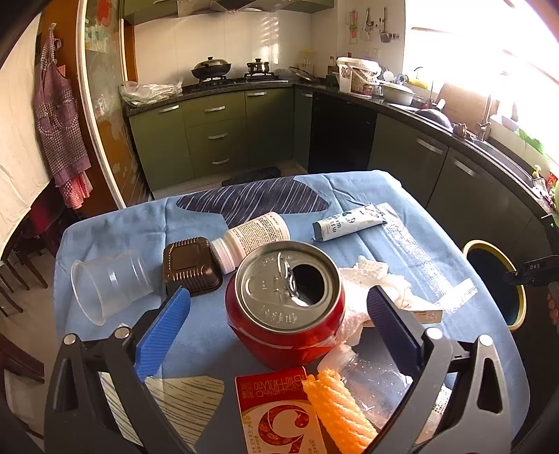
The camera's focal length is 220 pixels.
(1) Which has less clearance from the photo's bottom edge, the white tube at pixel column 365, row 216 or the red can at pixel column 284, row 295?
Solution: the red can
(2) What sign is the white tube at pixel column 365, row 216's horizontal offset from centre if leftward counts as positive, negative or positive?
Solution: negative
